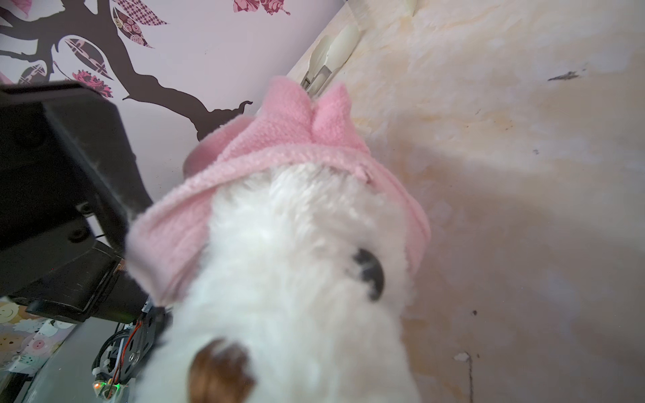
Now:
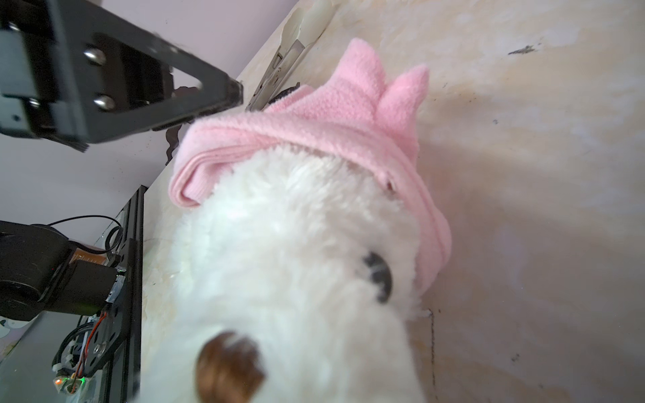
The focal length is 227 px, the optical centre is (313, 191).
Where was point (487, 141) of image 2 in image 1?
[527, 172]
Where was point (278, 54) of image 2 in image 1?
[306, 79]
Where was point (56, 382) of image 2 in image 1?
[95, 386]
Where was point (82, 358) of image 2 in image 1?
[119, 365]
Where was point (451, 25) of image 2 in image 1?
[483, 50]
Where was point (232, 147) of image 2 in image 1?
moved
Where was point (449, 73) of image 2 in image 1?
[482, 99]
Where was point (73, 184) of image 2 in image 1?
hidden
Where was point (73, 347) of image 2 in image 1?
[110, 352]
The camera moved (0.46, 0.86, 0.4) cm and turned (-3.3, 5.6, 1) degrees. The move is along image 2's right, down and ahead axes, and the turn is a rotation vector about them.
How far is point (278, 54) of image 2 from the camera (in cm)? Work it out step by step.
In image 1: (306, 79)
Lens distortion: small, but non-square pixels can throw off triangulation
Depth ≈ 39.0 cm
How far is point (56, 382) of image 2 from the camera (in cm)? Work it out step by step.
In image 1: (95, 386)
Lens distortion: small, but non-square pixels can throw off triangulation
Depth ≈ 27.1 cm
